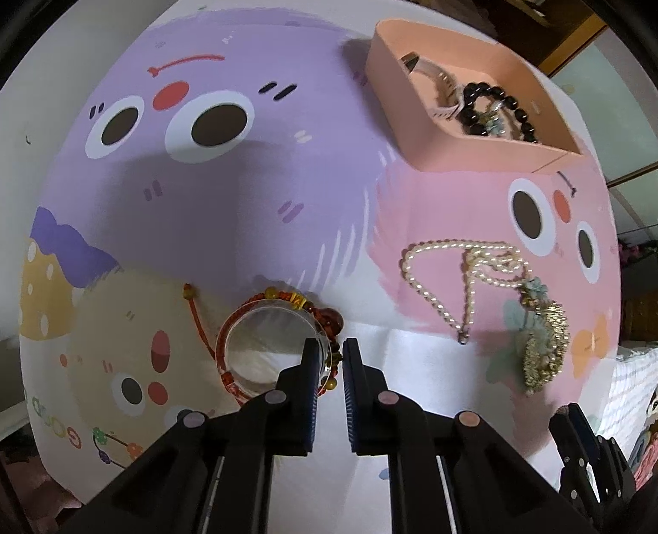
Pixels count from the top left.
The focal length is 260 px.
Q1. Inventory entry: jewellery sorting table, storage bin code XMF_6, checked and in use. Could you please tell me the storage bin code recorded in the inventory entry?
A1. The storage bin code is XMF_6.

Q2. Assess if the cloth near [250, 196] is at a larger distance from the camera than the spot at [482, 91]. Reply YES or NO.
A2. NO.

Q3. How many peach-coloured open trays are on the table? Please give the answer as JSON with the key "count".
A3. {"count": 1}

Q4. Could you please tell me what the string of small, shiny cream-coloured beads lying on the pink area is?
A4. A pearl-style beaded necklace

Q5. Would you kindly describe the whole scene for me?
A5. A black robotic gripper reaches over a table covered with a colourful print of cartoon faces in purple, pink and beige. Several pieces of beaded jewellery are on the table, some lying on the printed surface and some inside an open container.

